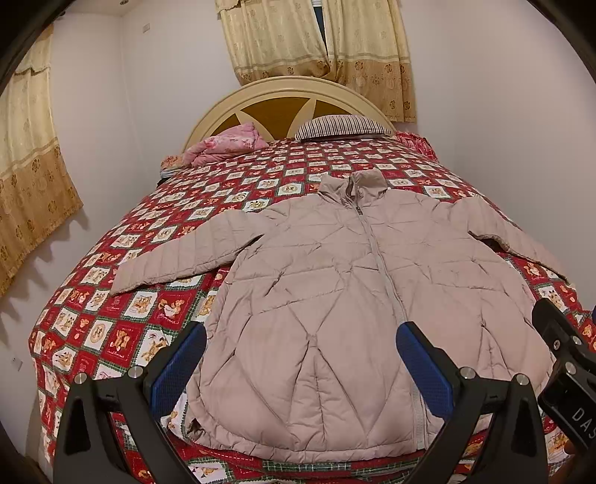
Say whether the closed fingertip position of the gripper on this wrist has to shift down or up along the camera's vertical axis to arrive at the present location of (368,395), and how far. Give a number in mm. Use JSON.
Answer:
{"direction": "down", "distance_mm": 102}

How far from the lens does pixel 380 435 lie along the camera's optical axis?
160 millimetres

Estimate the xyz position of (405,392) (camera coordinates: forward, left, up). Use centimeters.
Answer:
(18.4, -10.7, -13.7)

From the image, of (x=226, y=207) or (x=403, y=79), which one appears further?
(x=403, y=79)

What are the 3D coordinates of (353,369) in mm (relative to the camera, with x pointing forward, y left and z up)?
(208, -54, -114)

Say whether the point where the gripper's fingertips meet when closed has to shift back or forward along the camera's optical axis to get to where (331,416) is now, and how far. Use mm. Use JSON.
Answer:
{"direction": "forward", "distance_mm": 49}

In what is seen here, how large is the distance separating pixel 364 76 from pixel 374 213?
1586 millimetres

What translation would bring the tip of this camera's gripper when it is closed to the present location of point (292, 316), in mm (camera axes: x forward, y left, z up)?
(143, 8, -38)

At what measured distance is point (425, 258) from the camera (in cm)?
34.4

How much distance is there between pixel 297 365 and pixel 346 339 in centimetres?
6.0

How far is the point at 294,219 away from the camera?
1.714 ft

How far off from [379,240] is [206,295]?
0.340m

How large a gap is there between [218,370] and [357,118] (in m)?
1.617

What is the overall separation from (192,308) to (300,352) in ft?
0.767

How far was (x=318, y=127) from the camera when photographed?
1338 mm

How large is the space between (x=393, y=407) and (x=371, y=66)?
2024 millimetres

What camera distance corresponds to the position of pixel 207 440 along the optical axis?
0.568 feet

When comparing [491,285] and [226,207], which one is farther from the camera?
[226,207]

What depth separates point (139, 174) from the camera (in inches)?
69.20

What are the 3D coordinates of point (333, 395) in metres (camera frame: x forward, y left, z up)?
(0.193, -0.034, -0.136)

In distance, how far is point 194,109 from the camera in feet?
5.043

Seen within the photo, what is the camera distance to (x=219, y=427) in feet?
0.582

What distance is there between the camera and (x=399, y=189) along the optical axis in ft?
2.088

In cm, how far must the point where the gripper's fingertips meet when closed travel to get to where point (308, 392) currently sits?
12.0

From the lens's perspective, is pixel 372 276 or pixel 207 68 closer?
pixel 372 276

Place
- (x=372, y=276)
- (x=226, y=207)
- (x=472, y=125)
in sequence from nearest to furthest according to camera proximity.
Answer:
(x=372, y=276) → (x=226, y=207) → (x=472, y=125)

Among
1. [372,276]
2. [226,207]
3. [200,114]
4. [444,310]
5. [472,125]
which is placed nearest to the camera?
[444,310]
